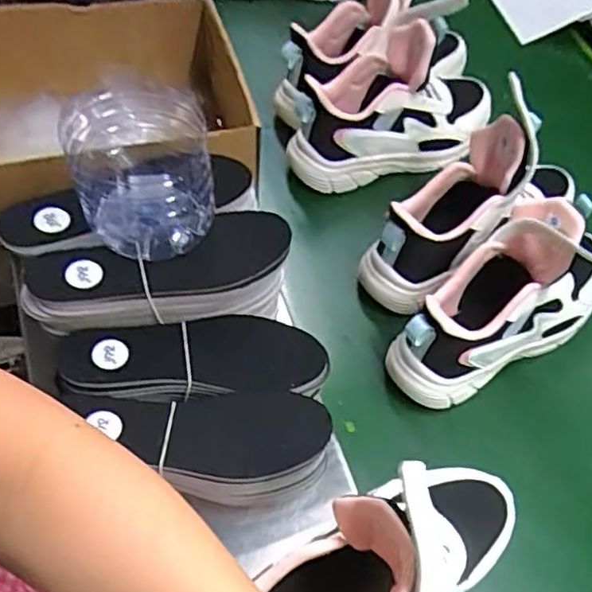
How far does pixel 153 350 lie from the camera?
0.510 m

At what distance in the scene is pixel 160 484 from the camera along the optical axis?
287mm

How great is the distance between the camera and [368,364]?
60.2 cm

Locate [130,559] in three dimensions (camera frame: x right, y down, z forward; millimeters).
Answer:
(-73, 117, 256)

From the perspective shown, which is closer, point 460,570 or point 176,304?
point 460,570

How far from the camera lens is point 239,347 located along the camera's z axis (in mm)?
513

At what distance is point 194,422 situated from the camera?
46.9 centimetres

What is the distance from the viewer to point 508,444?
0.541 m

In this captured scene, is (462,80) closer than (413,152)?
No

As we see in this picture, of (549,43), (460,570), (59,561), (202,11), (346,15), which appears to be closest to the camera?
(59,561)

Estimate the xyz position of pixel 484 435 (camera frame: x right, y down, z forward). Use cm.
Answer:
(17.7, 13.3, 54.8)

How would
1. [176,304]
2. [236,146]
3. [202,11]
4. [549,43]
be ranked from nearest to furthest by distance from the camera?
1. [176,304]
2. [236,146]
3. [202,11]
4. [549,43]

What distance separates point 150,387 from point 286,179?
344 mm

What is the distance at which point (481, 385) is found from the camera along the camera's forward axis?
0.564 m

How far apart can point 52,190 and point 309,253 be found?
0.285 metres

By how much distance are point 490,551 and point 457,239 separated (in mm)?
290

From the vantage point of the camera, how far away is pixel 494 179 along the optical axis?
0.615 m

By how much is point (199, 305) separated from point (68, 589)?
27.9 cm

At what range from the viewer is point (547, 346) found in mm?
598

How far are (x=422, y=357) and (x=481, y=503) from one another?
14.1cm

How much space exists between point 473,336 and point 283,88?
41.1cm

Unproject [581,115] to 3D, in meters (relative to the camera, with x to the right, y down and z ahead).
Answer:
(0.376, -0.227, 0.832)

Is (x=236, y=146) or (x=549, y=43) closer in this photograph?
(x=236, y=146)
